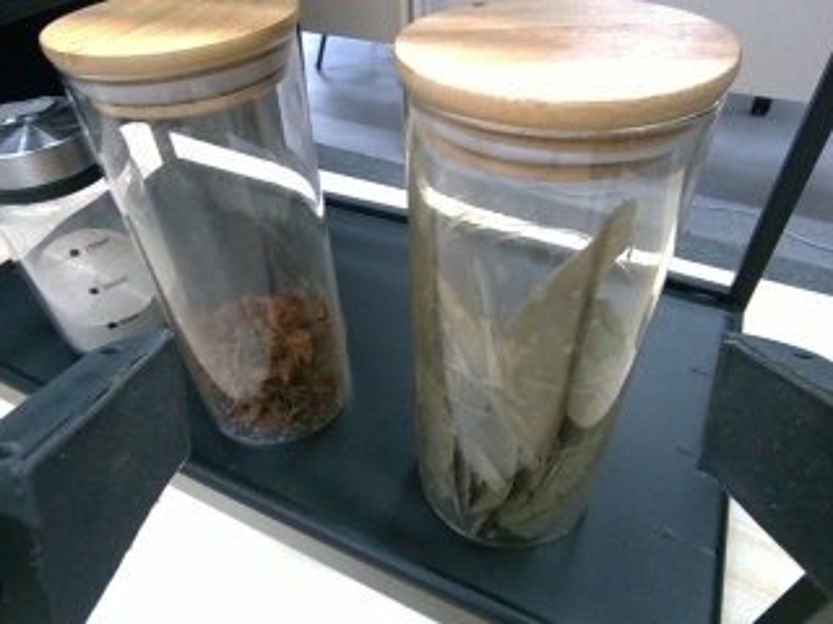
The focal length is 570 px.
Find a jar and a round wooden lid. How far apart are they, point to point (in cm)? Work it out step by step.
Jar: at (180, 71), depth ≈ 13.1 cm
Round wooden lid: at (553, 66), depth ≈ 10.5 cm
Offset across the image ≈ 8.0 cm
Depth offset = 13.1 - 10.5 = 2.6 cm
Distance = √(offset across the image² + depth offset²) = √(8.0² + 2.6²) = 8.4 cm
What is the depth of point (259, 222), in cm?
16.8
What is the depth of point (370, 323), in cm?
28.5
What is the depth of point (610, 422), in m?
0.168
